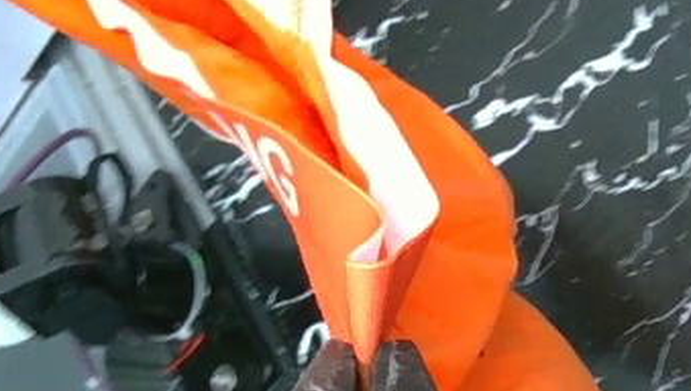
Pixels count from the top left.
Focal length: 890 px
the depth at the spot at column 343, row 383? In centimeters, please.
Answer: roughly 11.9 cm
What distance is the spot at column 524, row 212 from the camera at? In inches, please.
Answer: roughly 18.2 in
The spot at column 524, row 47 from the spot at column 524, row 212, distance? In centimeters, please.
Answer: roughly 9.3 cm
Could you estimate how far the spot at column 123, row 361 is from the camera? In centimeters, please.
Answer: roughly 64.7 cm
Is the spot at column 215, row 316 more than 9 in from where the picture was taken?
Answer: yes
